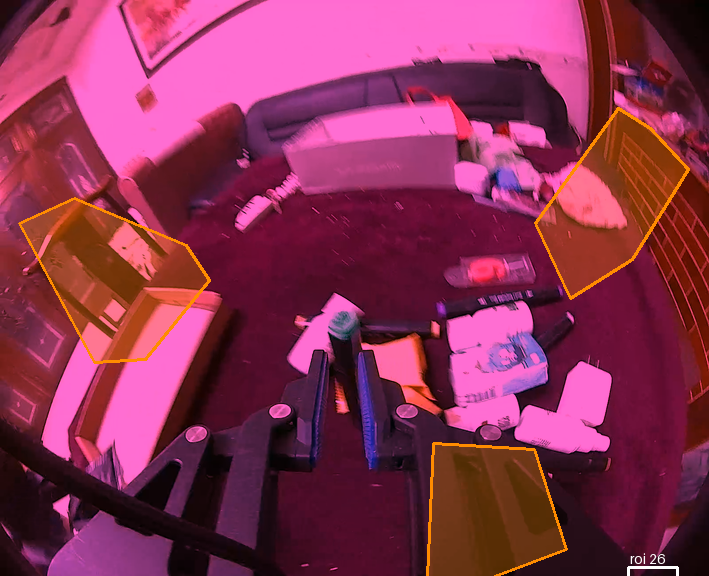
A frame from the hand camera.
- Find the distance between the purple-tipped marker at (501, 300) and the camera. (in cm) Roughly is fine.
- 23 cm
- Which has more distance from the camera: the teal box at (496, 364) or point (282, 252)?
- Point (282, 252)
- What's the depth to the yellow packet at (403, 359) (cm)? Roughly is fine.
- 21 cm
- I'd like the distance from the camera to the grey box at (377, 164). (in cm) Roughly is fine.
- 39 cm
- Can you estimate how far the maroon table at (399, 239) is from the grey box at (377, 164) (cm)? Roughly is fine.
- 14 cm
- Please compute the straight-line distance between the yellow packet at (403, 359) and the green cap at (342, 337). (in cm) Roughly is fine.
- 12 cm
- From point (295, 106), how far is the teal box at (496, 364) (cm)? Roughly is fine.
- 152 cm
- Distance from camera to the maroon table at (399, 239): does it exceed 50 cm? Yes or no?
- No
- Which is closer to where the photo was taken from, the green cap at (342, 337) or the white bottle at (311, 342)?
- The green cap
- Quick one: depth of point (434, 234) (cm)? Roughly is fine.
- 33 cm
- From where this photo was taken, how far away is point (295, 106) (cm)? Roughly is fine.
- 122 cm
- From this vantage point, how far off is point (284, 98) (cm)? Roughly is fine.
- 124 cm
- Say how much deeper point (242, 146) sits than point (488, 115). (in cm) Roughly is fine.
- 48 cm
